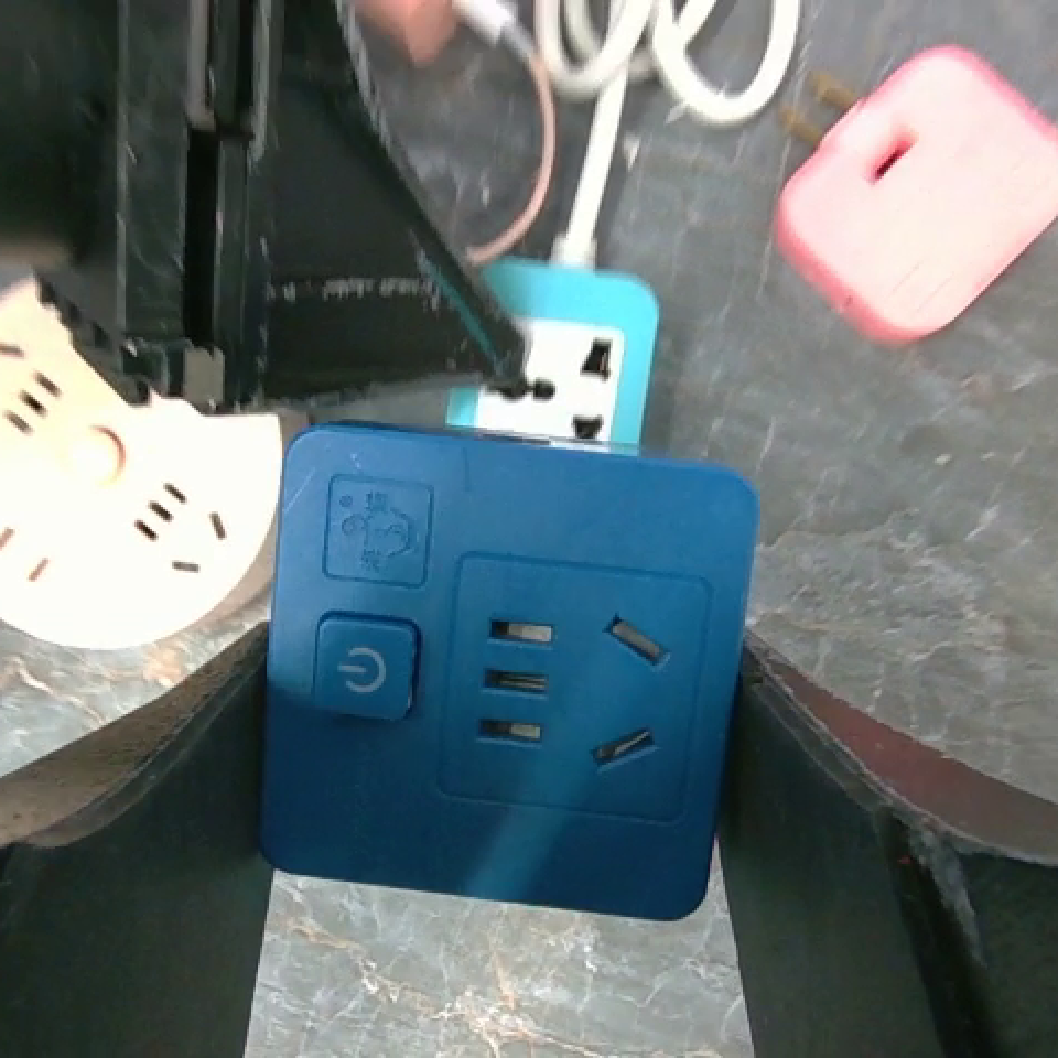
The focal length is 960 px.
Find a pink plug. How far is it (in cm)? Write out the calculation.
Pixel: (931, 186)
Edge pixels: (823, 293), (1019, 96)
Size in the image = sqrt((1019 - 823)^2 + (293 - 96)^2) = 278 px
Real size ≈ 6.9 cm
Distance = focal length * real size / size in the image = 960 * 6.9 / 278 = 23.8 cm
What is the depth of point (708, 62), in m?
0.266
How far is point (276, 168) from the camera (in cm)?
16.4
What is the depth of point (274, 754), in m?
0.120
